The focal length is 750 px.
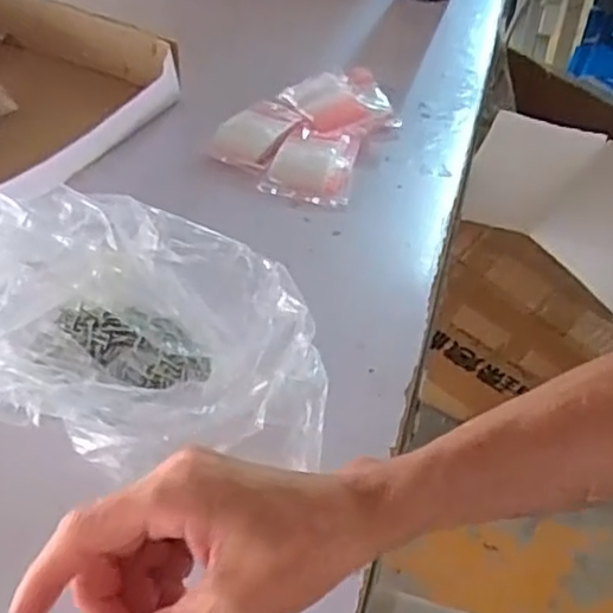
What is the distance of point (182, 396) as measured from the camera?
43.9 cm

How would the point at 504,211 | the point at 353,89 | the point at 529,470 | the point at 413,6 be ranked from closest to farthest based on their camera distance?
the point at 529,470, the point at 353,89, the point at 504,211, the point at 413,6

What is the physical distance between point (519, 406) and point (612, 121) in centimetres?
104.3

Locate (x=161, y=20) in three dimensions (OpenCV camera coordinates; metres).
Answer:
(-0.217, -0.433, 1.160)

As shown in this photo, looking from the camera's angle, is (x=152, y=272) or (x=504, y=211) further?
(x=504, y=211)

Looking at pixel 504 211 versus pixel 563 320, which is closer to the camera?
pixel 504 211

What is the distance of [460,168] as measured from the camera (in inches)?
26.93

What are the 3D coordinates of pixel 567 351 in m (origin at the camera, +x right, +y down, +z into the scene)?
(0.391, 0.068, 1.092)

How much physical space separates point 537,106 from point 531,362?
0.406m

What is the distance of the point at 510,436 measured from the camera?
1.162 feet

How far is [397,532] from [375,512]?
0.015 m

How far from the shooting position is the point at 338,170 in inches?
26.13

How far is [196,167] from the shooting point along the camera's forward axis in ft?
2.180

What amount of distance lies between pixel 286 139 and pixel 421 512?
432 millimetres

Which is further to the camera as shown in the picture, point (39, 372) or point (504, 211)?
point (504, 211)

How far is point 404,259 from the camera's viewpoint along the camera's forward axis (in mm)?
702

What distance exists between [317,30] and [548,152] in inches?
16.95

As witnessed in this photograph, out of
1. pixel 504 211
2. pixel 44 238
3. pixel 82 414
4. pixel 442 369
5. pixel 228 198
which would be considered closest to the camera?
pixel 82 414

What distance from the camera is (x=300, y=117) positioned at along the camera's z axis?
0.712 m

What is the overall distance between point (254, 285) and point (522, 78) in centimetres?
83.4

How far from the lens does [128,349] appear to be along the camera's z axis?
1.655ft

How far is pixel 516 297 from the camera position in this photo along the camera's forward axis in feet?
3.477

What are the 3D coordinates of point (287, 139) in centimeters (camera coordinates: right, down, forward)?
(-1.6, -15.1, 68.1)
